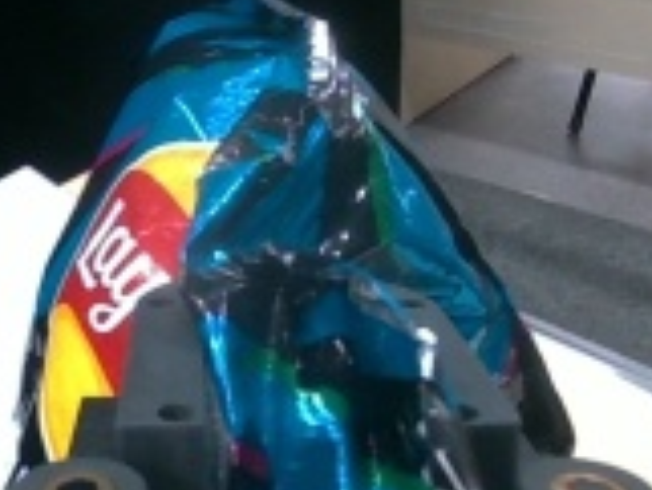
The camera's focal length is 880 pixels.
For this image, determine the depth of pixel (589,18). The distance from the camera to pixel (589,18) is 144.7 centimetres.
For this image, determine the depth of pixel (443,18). The distance from the camera to pixel (443,18) is 163.9 centimetres.
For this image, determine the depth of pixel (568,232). The distance from the camera to pixel (568,232) is 156.1 centimetres.
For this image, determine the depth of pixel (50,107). The distance from the camera to pixel (50,107) is 139.7 centimetres.
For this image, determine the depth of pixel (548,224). The distance from the camera to pixel (548,224) is 158.1 centimetres.
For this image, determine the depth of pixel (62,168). The distance from the camera to pixel (62,168) is 144.9 centimetres.
